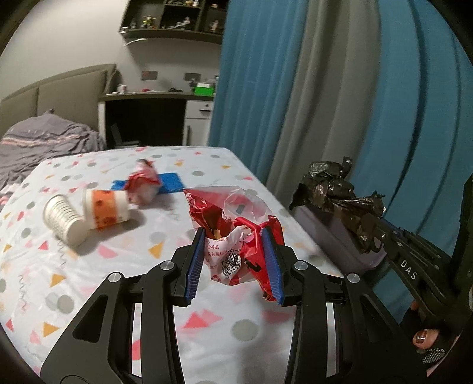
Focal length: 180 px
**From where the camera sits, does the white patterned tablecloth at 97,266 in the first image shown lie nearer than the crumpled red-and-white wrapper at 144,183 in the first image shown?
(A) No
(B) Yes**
B

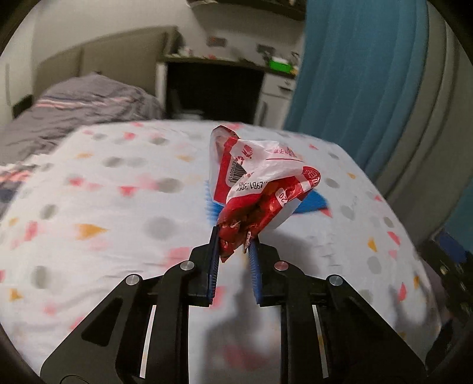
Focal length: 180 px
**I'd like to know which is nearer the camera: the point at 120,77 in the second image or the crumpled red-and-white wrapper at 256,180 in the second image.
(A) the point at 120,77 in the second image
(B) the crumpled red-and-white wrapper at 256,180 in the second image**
B

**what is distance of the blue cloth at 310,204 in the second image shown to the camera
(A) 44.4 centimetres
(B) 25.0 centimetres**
B

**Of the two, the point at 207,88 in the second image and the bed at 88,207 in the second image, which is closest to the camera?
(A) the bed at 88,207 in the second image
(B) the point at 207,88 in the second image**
A

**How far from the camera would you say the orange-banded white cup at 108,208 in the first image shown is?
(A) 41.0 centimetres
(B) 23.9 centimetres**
B

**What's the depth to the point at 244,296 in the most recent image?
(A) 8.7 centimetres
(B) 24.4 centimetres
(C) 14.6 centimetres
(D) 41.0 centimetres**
C

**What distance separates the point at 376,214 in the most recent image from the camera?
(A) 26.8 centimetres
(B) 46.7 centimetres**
A

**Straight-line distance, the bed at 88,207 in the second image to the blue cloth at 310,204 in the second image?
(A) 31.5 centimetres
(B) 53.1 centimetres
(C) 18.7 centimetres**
A

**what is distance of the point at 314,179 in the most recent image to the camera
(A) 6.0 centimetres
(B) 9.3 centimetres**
B

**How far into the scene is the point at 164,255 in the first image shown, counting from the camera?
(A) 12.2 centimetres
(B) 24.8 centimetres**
B

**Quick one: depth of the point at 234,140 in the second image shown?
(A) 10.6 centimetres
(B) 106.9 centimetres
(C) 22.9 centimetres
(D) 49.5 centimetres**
A

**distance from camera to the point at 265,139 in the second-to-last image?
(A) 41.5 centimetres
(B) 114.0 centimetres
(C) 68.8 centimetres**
C

